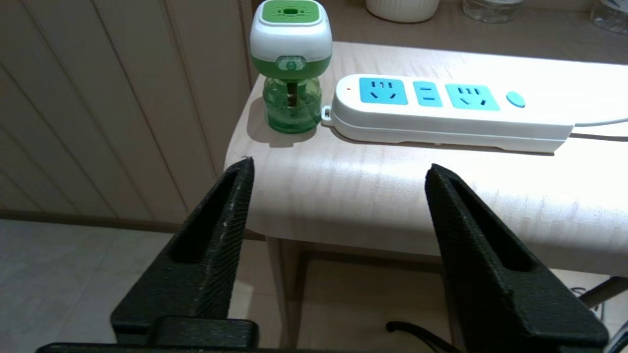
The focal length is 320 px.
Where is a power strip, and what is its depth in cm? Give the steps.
Pixel: (393, 109)
Edge pixels: (331, 105), (572, 120)
Apparent size = sqrt((572 - 331)**2 + (120 - 105)**2) = 241 px
Physical size ~ 16.7 cm
Distance from the camera = focal length * physical size / apparent size = 320 * 16.7 / 241 = 22.2 cm
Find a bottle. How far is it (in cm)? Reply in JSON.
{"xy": [605, 17], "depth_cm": 38.9}
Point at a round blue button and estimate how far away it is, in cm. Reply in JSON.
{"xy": [513, 97], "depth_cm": 23.4}
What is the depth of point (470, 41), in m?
0.365
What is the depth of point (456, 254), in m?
0.097
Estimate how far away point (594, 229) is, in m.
0.216
